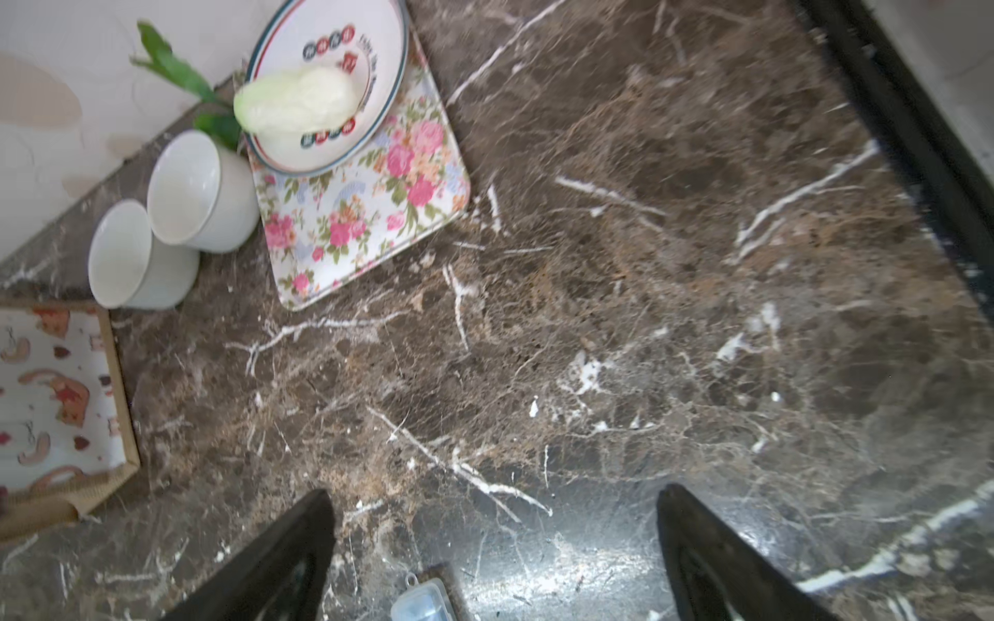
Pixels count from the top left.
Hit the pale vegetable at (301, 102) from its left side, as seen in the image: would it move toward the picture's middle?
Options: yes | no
yes
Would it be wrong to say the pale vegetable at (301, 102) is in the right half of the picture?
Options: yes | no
yes
